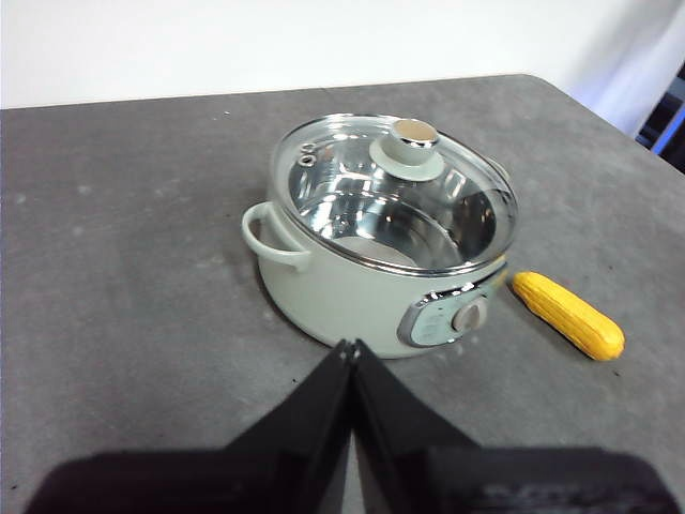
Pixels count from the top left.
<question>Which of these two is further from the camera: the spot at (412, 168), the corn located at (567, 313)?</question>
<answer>the corn located at (567, 313)</answer>
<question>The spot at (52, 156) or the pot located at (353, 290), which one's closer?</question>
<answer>the pot located at (353, 290)</answer>
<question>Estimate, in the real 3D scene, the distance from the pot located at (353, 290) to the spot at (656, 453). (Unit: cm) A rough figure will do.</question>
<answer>34 centimetres</answer>
